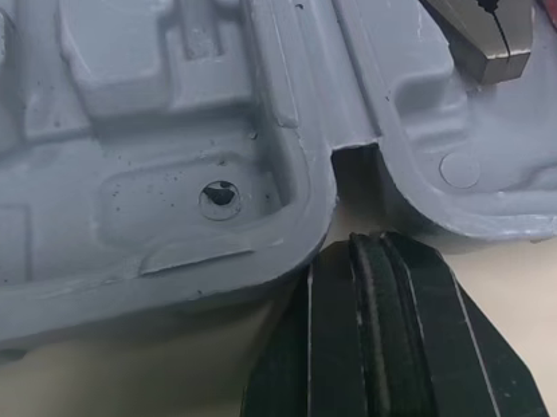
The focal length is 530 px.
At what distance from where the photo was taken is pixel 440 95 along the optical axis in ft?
0.29

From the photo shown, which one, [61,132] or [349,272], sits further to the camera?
[61,132]

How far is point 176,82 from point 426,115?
0.05 metres

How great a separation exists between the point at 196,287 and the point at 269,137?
0.096 ft

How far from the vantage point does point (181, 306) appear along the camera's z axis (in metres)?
0.07

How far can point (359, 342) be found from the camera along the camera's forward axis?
65mm

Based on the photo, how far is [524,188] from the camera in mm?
93

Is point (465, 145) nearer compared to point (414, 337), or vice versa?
point (414, 337)

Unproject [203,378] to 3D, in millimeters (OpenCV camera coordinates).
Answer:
(-13, 29, 91)

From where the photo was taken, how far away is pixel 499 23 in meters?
0.10

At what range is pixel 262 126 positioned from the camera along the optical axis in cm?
9.2

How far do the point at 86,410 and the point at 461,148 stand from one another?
3.10 inches

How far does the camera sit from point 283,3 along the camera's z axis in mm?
94

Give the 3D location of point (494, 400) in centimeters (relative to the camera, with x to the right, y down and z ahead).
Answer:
(2.4, 2.2, 5.7)

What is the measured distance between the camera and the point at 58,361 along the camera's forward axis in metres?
0.10

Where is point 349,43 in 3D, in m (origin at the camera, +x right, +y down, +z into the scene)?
(0.012, -0.029, 0.089)

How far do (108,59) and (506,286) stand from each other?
0.08 meters

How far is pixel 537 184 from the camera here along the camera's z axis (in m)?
0.09

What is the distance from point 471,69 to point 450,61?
21 mm
